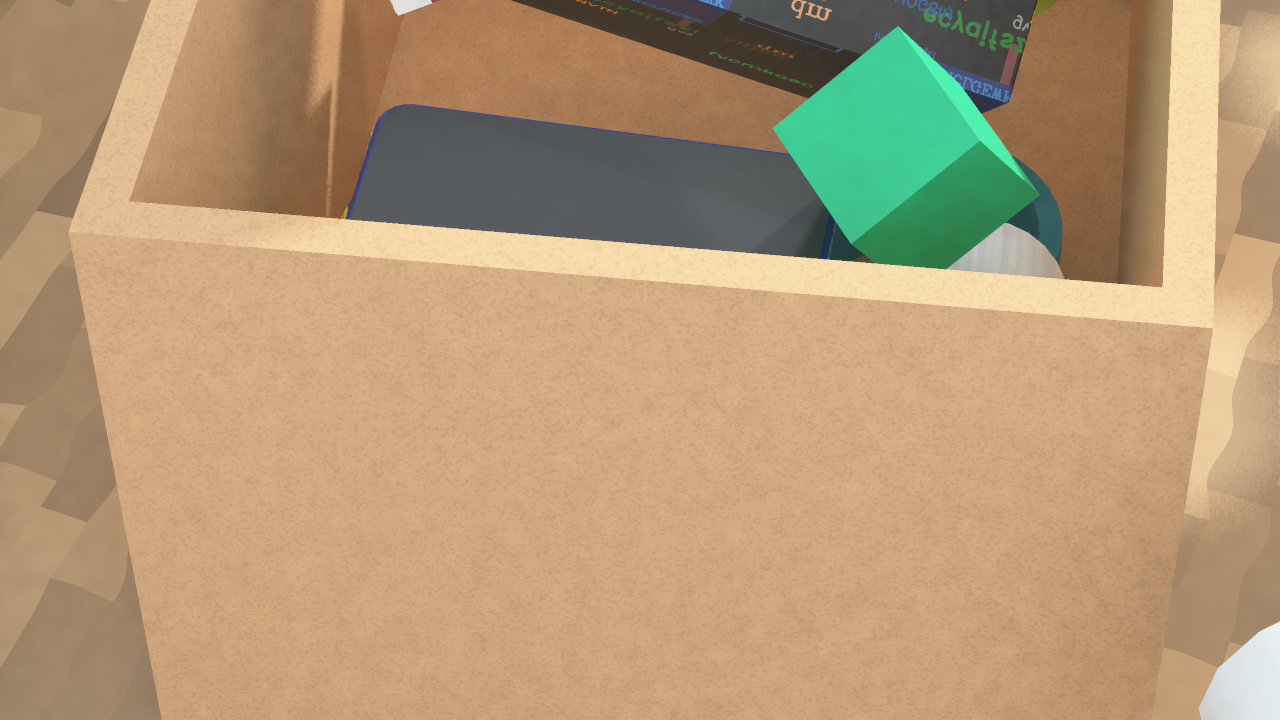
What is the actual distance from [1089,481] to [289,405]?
220 millimetres

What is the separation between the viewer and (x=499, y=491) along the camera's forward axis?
3.095 ft

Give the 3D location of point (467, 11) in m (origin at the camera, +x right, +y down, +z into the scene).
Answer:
(-0.066, -0.133, 1.281)

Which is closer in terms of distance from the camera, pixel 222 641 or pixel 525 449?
pixel 525 449

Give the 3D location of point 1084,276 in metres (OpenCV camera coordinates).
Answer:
(0.156, -0.029, 1.179)

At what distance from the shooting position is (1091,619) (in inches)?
37.39

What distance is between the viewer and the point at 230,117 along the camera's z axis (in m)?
1.007

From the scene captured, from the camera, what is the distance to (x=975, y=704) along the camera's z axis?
984 millimetres

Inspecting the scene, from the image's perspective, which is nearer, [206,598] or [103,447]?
[206,598]

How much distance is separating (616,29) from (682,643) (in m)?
0.254

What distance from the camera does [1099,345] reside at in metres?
0.870

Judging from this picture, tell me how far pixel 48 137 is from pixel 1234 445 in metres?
0.446

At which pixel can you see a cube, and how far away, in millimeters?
(905, 158), 945 millimeters

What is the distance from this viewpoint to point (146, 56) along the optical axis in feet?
3.077

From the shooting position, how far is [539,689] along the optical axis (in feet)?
3.303

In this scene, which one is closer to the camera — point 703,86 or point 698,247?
point 698,247

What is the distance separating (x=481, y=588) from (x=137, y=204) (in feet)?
0.524

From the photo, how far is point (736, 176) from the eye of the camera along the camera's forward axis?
100.9cm
